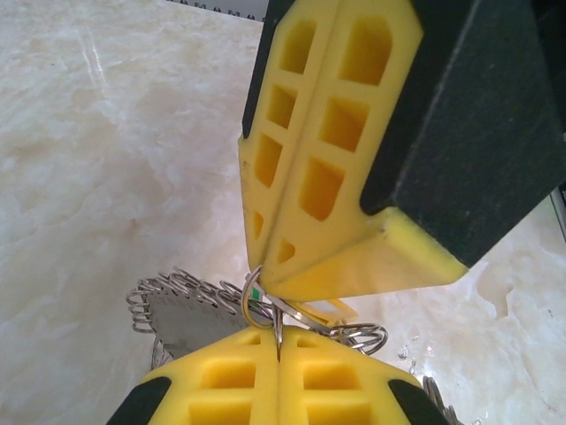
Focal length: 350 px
1. At what distance from the camera does the point at (111, 179) appear?
1. 22 in 2. 12 in
2. 12 in
2. Does the point at (110, 321) appear deeper in the image than the point at (199, 27)?
1. Yes 2. No
2. No
3. Find the difference in distance from the camera, the point at (17, 278) versus the point at (250, 182).
1. 6 in 2. 4 in
1. 6 in
